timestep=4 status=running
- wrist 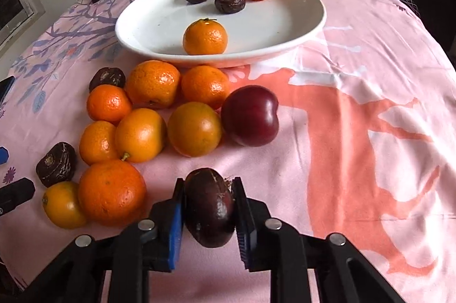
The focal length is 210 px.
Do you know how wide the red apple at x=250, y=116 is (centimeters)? The breadth of the red apple at x=250, y=116 is about 3.6 centimetres.
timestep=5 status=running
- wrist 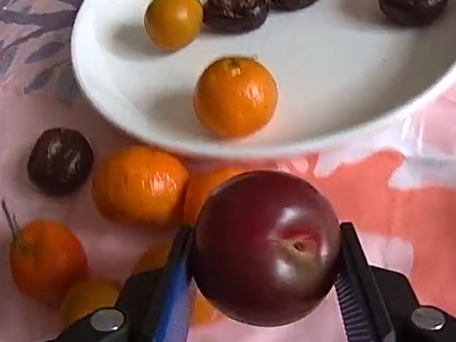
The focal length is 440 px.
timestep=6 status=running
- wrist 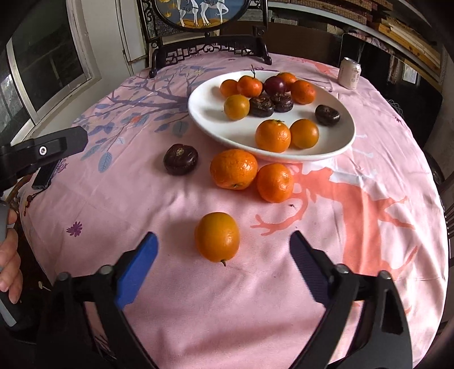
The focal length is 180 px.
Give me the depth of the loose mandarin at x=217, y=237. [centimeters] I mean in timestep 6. The camera is separated from the loose mandarin at x=217, y=237 by 12.1 centimetres.
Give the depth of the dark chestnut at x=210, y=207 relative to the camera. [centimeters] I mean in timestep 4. The range from the camera to the dark chestnut at x=210, y=207 is 9.0 centimetres.
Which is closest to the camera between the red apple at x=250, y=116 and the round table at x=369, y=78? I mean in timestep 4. Of the red apple at x=250, y=116 and the round table at x=369, y=78, the shallower in depth is the red apple.
